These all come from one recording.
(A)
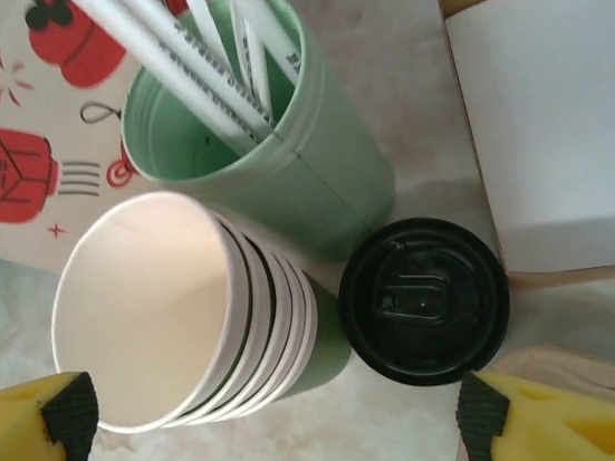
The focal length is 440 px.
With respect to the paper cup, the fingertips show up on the right side of the frame.
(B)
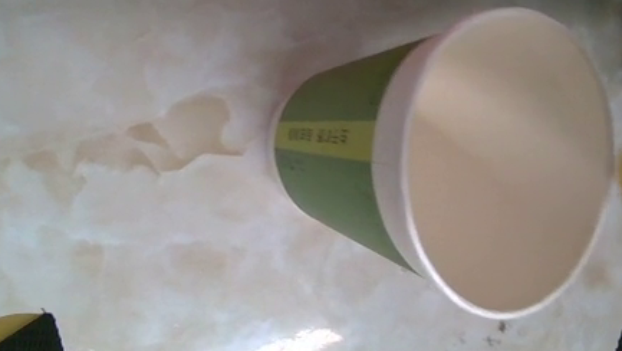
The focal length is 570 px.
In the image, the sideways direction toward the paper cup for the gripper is right.
